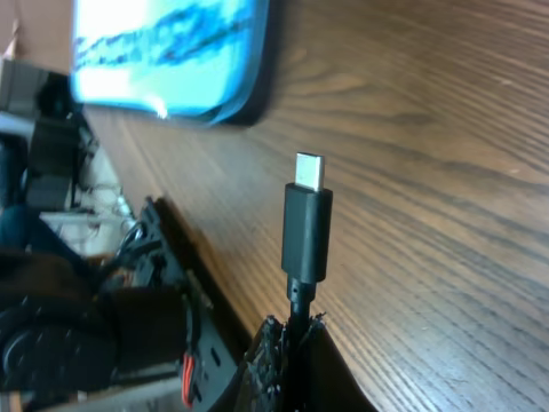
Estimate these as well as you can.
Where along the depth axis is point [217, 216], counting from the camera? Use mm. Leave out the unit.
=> 341
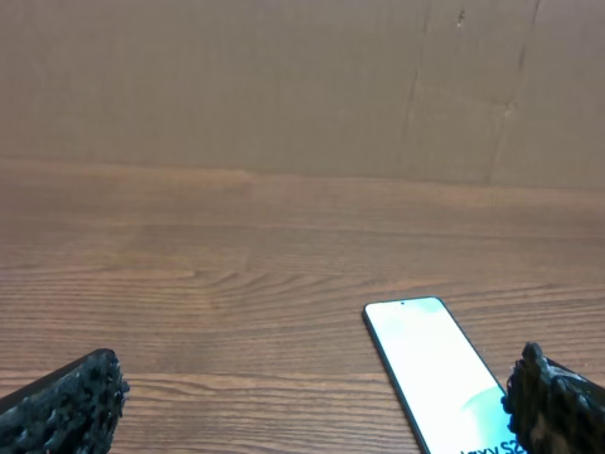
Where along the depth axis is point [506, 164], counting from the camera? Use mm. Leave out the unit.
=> 600
